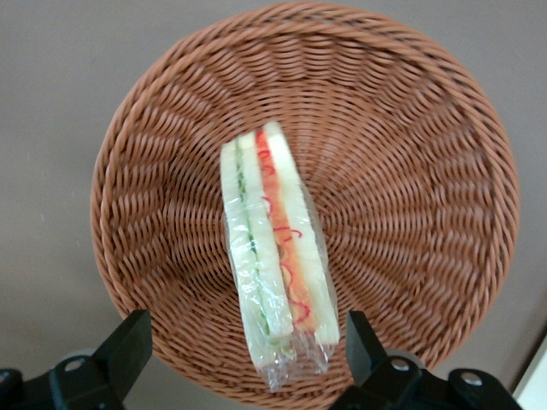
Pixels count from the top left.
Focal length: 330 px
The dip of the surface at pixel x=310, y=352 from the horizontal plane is 8 degrees.
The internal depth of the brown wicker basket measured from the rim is 5 cm.
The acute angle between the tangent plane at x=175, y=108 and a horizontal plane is 62 degrees.
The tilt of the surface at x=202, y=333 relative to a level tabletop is 54 degrees.
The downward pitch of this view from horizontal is 77 degrees.
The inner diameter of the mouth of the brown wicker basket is 26 cm.
